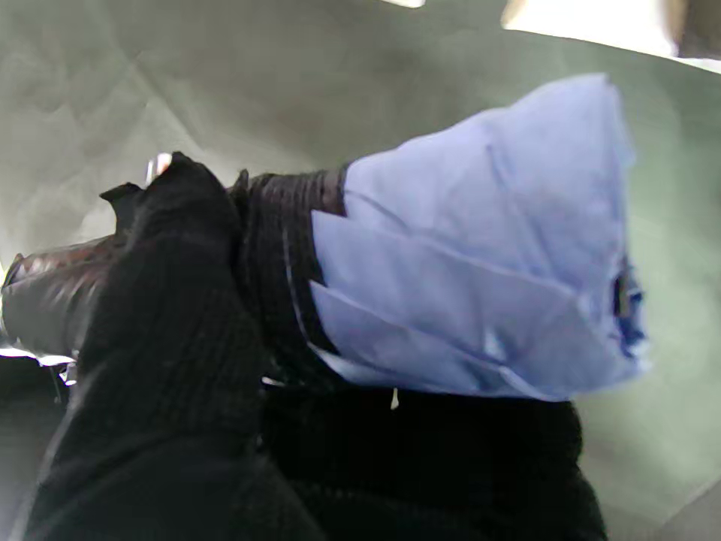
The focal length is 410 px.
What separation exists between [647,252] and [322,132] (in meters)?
0.51

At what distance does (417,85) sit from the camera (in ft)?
2.08

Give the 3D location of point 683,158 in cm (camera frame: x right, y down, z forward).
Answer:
(40.9, -14.2, 54.5)

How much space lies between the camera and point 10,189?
1.00 meters

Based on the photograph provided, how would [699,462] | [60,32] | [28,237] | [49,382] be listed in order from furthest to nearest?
[49,382]
[28,237]
[60,32]
[699,462]

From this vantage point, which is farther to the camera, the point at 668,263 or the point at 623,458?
the point at 623,458

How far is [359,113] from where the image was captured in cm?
66.5

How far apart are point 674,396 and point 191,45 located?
3.174ft

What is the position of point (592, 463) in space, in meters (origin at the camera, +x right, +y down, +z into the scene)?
(0.403, 0.336, 0.717)

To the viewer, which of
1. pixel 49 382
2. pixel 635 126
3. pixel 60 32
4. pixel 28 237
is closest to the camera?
pixel 635 126

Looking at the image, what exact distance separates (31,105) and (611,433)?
1.31m

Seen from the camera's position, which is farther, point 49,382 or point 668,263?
point 49,382

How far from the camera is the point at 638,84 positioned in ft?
1.76

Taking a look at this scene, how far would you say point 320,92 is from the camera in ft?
2.21

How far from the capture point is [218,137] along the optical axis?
0.74 metres

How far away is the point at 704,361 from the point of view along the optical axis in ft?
1.98

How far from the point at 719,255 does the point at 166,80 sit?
90.6cm

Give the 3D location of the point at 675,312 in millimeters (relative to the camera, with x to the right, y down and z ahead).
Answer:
(446, 60, 599)

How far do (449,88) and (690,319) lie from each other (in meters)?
0.47

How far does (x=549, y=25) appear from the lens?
54.4 centimetres

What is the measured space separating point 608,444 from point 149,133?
100.1 cm

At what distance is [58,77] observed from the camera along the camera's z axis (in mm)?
819

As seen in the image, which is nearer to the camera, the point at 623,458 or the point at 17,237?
the point at 623,458
